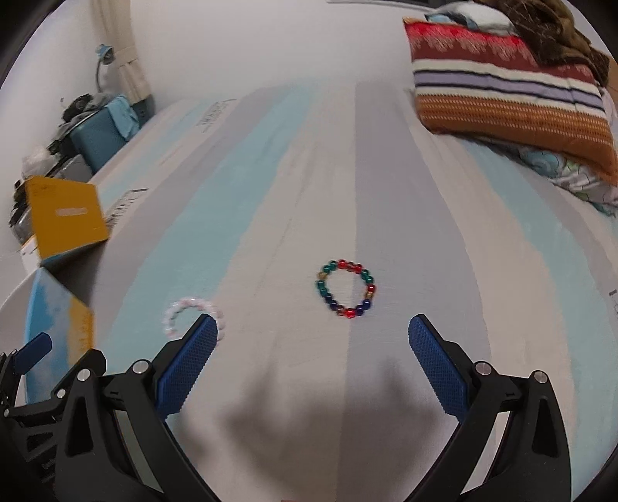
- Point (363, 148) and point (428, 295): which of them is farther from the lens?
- Point (363, 148).
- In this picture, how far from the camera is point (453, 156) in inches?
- 17.5 inches.
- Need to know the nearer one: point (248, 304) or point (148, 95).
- Point (248, 304).
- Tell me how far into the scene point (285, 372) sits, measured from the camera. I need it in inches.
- 7.4 inches.
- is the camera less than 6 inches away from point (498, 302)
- No.
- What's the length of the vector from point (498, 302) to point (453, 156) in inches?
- 14.8 inches.
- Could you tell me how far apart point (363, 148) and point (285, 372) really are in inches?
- 17.7 inches.
